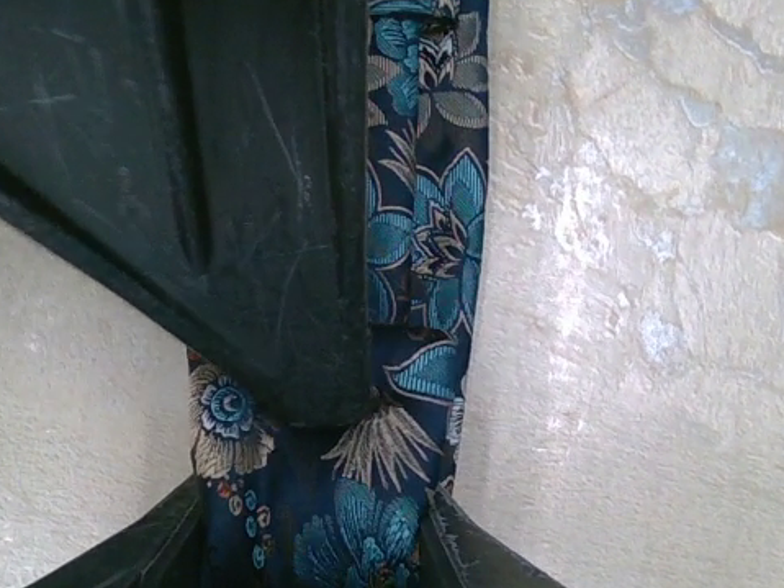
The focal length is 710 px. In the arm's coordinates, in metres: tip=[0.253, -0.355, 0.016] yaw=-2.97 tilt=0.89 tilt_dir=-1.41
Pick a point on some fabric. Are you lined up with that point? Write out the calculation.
Fabric: at (313, 490)
Going straight down, the gripper lands at: (319, 478)
Offset right in the picture: about 0.000 m
Offset up in the picture: about 0.002 m
Picture right, in the arm's axes = (cos(yaw), sin(yaw)) = (cos(-2.97), sin(-2.97)) = (-0.985, -0.171)
Picture up, in the arm's axes = (-sin(yaw), cos(yaw)) = (0.171, -0.985)
Move = offset right * picture right + offset up * picture up = 0.000 * (-0.985, -0.171) + 0.002 * (0.171, -0.985) = (0.000, -0.002) m
New position = tip + move = (0.253, -0.355) + (0.000, -0.002) = (0.253, -0.357) m
Length of the move = sqrt(0.000^2 + (-0.002)^2) = 0.002 m
Lined up (within 0.02 m)? 0.002 < 0.02, so yes
